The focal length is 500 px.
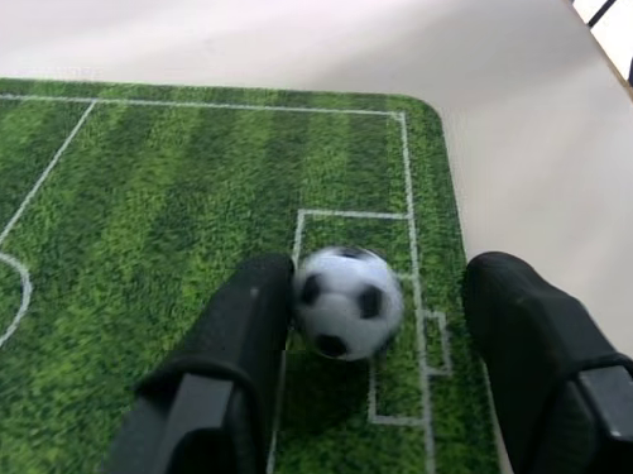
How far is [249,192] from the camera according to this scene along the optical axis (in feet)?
0.470

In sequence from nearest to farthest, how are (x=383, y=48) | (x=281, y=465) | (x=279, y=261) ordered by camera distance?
(x=281, y=465)
(x=279, y=261)
(x=383, y=48)

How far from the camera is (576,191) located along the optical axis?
139 millimetres

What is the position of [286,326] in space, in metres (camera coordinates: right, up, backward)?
(-0.006, -0.020, -0.108)

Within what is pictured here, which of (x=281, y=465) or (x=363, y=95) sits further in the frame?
(x=363, y=95)

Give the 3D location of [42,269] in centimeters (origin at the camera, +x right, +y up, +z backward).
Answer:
(-6.9, -0.8, -12.8)

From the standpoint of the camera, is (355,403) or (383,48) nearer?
(355,403)

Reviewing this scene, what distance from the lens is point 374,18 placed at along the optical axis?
22.5 cm

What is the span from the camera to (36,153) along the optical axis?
6.40 inches

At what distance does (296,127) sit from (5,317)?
3.82 inches

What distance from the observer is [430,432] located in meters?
0.093

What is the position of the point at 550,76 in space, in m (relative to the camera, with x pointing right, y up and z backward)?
(0.089, 0.061, -0.184)

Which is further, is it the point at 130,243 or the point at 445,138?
the point at 445,138

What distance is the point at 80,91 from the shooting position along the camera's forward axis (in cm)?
18.8

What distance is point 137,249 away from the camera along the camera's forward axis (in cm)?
13.1

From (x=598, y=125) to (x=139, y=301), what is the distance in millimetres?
152

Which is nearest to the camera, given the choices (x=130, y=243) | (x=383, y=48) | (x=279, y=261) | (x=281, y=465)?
(x=281, y=465)

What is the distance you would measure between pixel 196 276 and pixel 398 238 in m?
0.051

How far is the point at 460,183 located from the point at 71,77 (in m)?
0.154

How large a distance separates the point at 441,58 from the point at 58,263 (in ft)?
0.504

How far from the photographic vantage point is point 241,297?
9.1 cm

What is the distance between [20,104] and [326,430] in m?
0.163

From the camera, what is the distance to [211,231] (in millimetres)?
134
